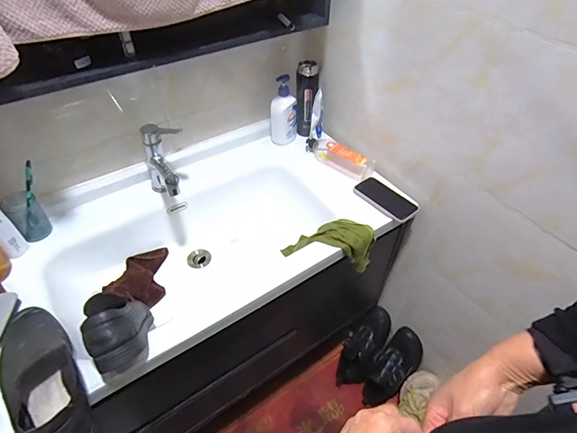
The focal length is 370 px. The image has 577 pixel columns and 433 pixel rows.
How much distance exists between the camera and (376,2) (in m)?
0.837

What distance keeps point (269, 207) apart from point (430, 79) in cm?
50.4

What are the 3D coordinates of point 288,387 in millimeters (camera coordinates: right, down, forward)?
(1, 640, 1383)

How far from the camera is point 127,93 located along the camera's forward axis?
0.971 metres

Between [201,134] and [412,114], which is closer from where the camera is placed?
[412,114]

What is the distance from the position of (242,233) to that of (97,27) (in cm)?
57.9

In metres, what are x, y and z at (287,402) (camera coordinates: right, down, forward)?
(-0.003, 0.677, 1.341)

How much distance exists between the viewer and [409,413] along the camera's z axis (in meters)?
1.142

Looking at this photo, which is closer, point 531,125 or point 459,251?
point 531,125

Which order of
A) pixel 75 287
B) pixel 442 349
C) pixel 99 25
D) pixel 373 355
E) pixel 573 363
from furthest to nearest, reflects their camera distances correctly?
pixel 373 355 > pixel 442 349 > pixel 75 287 > pixel 99 25 > pixel 573 363

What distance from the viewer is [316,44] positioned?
102.9 cm

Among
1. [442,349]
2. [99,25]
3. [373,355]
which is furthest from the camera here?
[373,355]

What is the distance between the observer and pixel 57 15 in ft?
1.909

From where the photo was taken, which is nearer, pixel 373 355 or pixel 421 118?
pixel 421 118

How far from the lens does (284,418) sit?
129.7 centimetres

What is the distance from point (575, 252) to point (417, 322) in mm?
594

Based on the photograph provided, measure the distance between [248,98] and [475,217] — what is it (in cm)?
72.5

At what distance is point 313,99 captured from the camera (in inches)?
41.79

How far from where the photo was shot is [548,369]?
0.375 metres

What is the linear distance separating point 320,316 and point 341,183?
1.578 ft

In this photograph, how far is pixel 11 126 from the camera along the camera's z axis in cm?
83.3

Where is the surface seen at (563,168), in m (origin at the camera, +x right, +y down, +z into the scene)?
(0.473, -0.082, 0.635)

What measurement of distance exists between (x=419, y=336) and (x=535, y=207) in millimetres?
660
